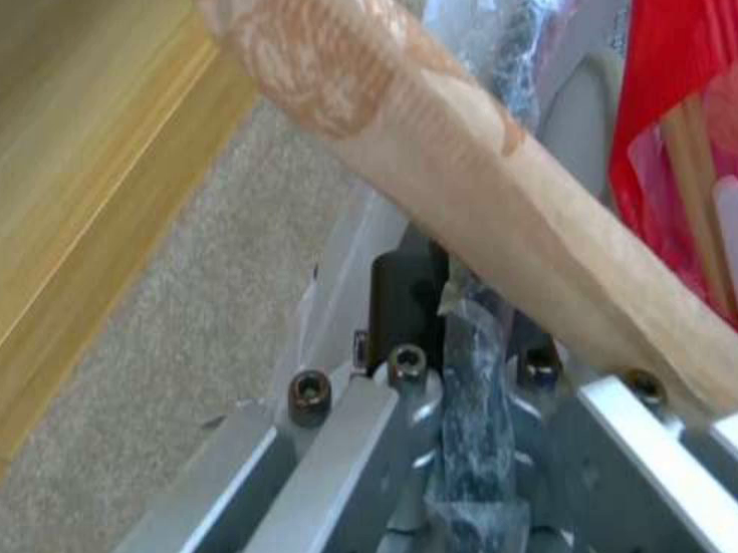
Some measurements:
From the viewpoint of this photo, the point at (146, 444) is 50 centimeters away.
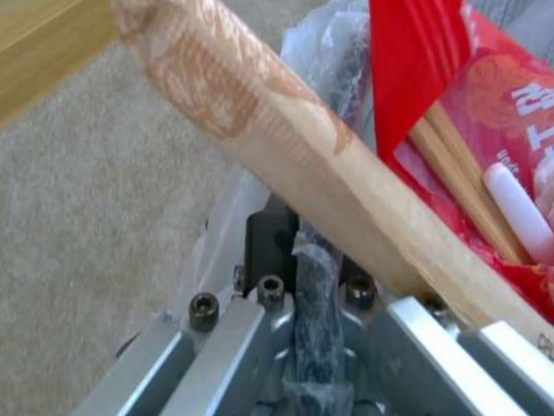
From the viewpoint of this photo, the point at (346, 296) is 10 centimeters away.
